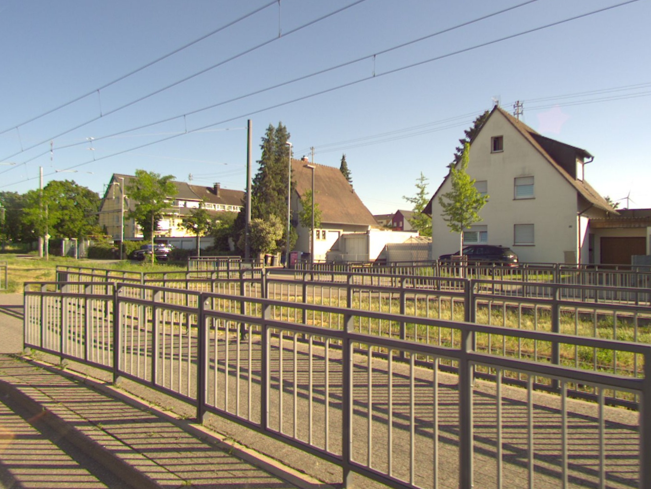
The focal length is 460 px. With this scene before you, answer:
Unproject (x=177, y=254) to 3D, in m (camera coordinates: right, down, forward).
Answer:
(-13.82, 0.85, 42.58)

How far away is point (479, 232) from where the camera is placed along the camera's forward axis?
2852cm

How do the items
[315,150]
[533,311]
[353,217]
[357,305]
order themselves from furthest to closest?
1. [315,150]
2. [353,217]
3. [357,305]
4. [533,311]

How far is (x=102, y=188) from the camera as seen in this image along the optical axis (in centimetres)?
6684

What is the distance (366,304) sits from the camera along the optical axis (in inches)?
453

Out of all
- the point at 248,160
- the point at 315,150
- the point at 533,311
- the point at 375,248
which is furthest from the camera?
the point at 315,150

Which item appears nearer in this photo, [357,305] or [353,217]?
[357,305]

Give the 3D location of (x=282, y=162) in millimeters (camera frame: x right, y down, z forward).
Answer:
(-3539, -6573, 37710)

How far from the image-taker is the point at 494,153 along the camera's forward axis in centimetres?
2780

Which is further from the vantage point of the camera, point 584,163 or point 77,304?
point 584,163

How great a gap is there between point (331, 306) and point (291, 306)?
1100 millimetres

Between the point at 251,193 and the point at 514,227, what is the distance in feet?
64.5

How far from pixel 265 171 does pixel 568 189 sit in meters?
21.3

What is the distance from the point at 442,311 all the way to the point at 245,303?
190 inches

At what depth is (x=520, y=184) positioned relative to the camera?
88.2ft

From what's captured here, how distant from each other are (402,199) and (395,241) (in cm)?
1597

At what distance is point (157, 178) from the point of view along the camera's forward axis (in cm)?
2689

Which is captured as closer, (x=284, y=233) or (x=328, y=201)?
(x=284, y=233)

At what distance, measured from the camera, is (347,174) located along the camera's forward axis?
211 feet

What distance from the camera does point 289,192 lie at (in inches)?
1513

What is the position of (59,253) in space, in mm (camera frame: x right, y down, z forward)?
(-35895, 1209, 61800)

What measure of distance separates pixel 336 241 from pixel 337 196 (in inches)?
193

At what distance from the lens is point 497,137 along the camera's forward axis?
90.7 ft
